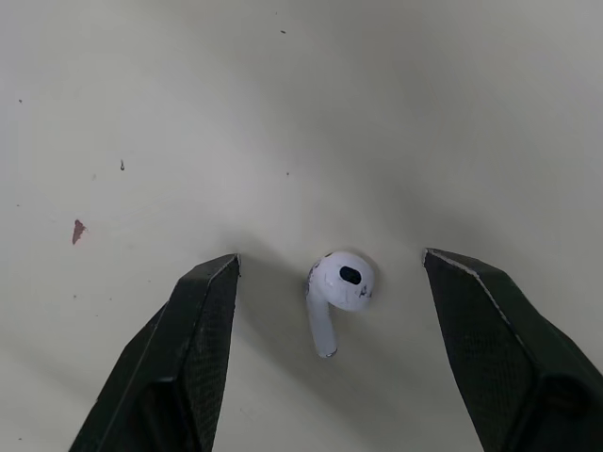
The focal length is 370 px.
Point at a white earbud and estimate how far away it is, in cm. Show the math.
Location: (342, 278)
Opposite edges: (311, 329), (358, 257)
Size in pixels = √((358 − 311)² + (329 − 257)²) = 86 px
True size ≈ 2.6 cm
Distance from the camera = focal length × true size / size in pixels = 370 × 2.6 / 86 = 11.2 cm
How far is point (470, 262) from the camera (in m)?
0.087
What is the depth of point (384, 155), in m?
0.102
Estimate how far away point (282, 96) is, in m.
0.100
